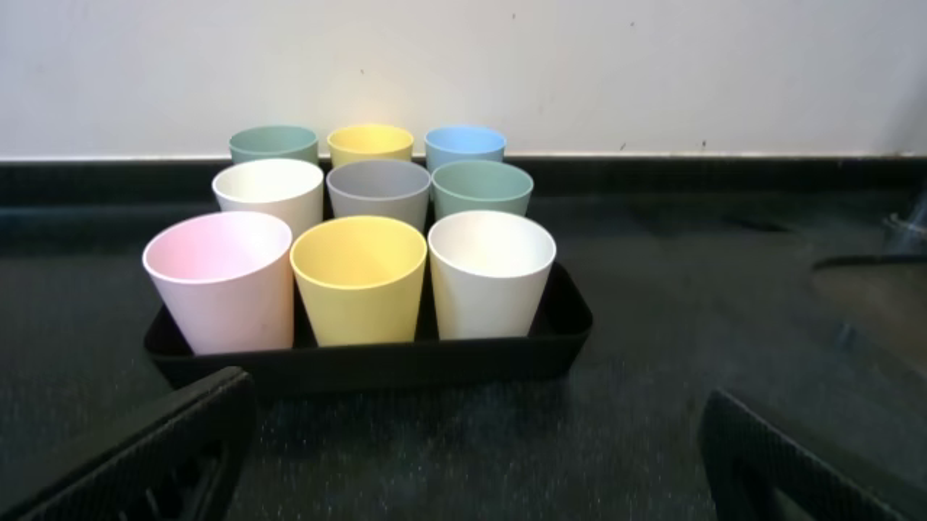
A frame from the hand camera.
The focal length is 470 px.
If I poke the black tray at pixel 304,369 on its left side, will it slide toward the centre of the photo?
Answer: yes
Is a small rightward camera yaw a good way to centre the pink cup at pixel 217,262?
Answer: no
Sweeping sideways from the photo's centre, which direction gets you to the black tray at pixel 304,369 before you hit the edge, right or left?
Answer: left
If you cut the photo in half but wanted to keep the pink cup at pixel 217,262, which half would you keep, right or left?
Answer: left
